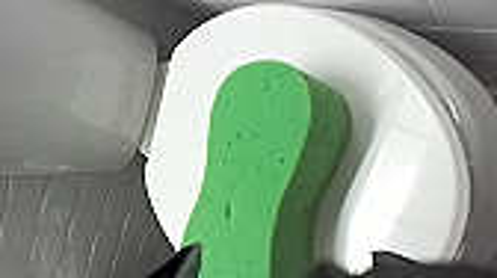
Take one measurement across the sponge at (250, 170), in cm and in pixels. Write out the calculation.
Actual size ≈ 11.3 cm
Edges: (209, 162), (324, 187)
Apparent size = sqrt((324 - 209)^2 + (187 - 162)^2) = 118 px
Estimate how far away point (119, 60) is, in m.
0.526
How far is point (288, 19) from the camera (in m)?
0.271
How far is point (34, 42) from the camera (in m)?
0.432
